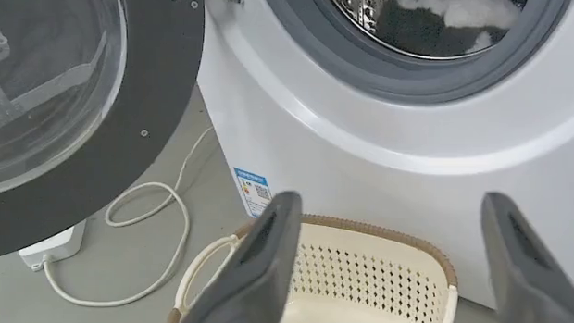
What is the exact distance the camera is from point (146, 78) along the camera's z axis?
1.674ft

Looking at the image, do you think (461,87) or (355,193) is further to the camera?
(355,193)

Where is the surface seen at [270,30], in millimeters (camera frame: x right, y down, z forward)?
(-18, -154, 552)

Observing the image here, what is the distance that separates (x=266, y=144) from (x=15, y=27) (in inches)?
12.39

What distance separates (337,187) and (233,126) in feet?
0.590

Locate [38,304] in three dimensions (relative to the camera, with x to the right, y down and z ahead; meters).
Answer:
(-0.406, 0.237, 0.820)

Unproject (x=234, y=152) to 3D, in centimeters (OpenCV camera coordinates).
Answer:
(-7.8, -1.3, 72.4)

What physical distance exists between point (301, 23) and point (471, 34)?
20.6 centimetres

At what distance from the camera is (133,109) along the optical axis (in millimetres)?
513

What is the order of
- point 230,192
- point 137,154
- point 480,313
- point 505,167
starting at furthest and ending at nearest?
point 230,192 → point 480,313 → point 137,154 → point 505,167

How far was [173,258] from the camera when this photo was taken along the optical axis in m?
0.820

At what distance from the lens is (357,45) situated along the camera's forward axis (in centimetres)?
54.4

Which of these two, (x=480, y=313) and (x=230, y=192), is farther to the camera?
(x=230, y=192)

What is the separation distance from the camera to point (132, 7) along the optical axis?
477mm

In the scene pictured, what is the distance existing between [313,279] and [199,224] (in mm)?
306

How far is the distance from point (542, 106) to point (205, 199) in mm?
697

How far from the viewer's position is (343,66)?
51.2 cm

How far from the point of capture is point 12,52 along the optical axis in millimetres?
439

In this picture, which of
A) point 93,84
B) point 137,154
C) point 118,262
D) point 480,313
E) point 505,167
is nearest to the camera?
point 505,167

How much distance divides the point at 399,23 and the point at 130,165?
0.364m

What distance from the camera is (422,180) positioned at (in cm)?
50.2

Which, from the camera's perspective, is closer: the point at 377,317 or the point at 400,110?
the point at 400,110

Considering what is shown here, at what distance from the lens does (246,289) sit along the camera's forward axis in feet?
0.278
